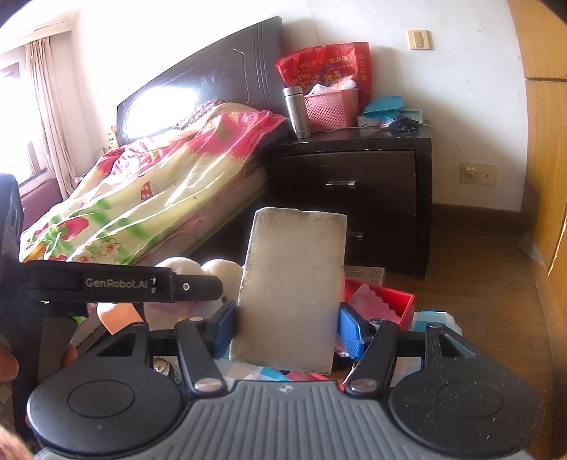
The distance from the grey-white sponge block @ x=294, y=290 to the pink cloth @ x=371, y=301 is 314 millimetres.
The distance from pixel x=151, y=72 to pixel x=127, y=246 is 1527 millimetres.
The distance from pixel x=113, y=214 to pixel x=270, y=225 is 736 millimetres.
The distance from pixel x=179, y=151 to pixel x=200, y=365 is 905 millimetres.
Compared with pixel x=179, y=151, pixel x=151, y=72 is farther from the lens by 506 millimetres.
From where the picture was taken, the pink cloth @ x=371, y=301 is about 399 millimetres away.
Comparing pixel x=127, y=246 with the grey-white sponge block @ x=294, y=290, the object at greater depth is pixel x=127, y=246.
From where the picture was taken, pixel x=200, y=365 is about 64 millimetres away.
